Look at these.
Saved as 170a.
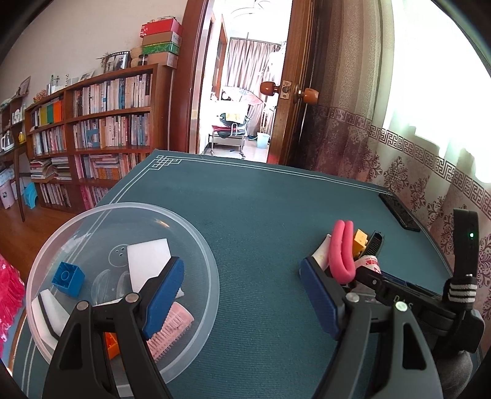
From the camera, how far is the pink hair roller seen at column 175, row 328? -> 4.7in
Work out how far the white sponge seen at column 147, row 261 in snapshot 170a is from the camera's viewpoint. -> 6.3in
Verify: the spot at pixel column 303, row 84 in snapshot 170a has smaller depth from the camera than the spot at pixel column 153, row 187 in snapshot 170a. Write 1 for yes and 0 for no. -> 0
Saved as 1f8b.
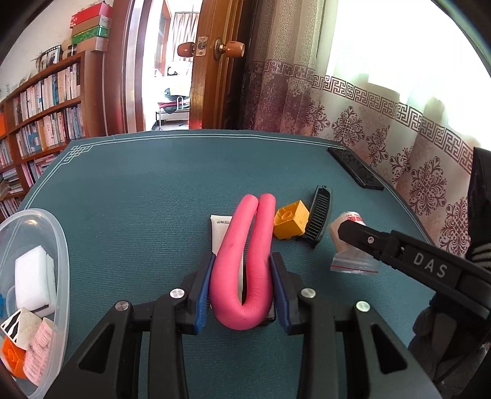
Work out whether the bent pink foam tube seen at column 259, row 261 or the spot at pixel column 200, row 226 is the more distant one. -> the spot at pixel column 200, row 226
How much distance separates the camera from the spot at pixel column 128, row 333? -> 2.1in
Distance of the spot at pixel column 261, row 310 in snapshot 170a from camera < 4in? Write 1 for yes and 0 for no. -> 0
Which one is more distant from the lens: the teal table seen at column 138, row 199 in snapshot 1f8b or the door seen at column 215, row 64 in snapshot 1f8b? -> the door
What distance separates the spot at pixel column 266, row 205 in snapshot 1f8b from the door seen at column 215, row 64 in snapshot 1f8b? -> 18.7in
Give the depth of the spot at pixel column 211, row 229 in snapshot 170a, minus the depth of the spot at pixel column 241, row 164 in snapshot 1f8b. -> -1.7in
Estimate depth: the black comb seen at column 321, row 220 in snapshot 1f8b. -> 8.0in
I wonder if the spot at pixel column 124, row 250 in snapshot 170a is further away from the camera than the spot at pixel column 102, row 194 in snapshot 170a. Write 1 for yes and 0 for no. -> 0
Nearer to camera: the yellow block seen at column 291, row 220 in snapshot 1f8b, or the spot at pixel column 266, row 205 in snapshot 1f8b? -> the spot at pixel column 266, row 205 in snapshot 1f8b
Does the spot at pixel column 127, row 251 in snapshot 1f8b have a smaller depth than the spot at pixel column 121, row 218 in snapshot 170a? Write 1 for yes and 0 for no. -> 1
